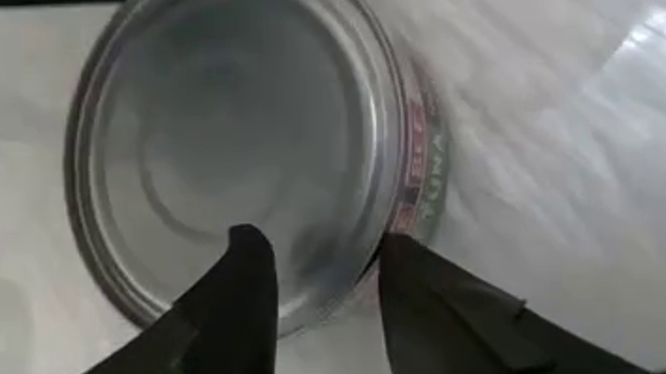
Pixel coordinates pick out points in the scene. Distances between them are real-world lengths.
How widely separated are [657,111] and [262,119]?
76 mm

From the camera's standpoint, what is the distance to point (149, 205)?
0.437 feet

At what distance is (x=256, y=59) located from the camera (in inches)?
4.87

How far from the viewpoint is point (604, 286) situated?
0.123 m

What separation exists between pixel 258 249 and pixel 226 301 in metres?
0.022

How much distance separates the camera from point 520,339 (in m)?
0.070

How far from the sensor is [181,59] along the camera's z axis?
13.2cm

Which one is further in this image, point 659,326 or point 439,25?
point 439,25

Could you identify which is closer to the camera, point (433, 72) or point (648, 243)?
point (648, 243)

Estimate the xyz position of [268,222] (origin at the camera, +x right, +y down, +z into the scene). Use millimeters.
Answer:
(-13, 7, 121)

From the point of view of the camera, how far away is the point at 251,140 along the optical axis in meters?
0.125

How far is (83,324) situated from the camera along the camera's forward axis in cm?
18.4

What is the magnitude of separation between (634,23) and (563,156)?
0.097 feet

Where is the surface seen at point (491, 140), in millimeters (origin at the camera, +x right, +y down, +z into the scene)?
(34, -10, 134)

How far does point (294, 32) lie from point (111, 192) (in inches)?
2.23

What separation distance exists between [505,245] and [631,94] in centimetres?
3.8

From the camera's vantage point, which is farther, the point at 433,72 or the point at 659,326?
the point at 433,72

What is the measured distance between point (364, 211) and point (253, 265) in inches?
1.16

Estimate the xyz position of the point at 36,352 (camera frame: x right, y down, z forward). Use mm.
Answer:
(-98, 55, 193)

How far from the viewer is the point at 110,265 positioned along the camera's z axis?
0.437 ft

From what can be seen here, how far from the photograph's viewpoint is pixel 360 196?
0.369 feet
